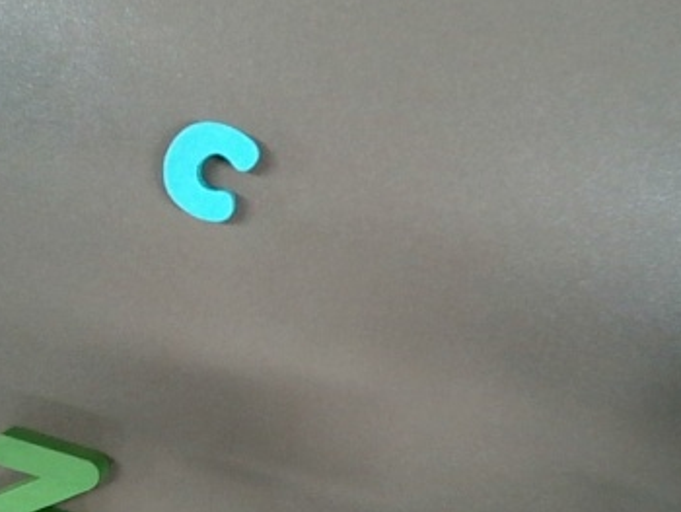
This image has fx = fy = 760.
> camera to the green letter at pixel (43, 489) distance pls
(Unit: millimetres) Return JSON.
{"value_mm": 200}
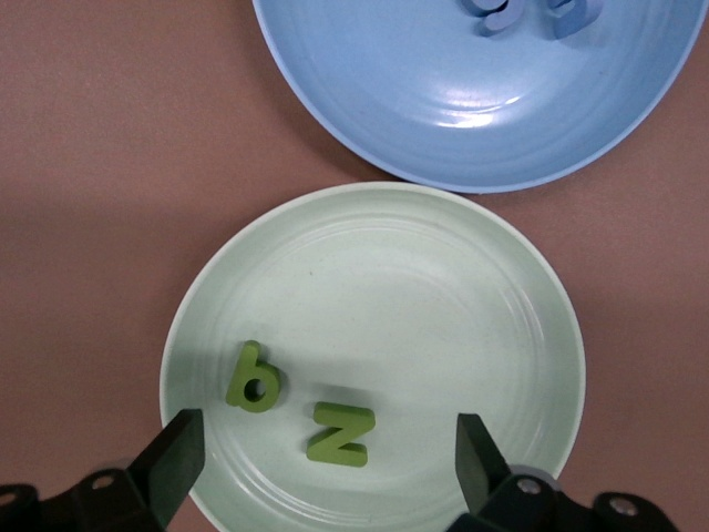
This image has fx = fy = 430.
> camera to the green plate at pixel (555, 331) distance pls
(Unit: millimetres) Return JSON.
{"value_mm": 205}
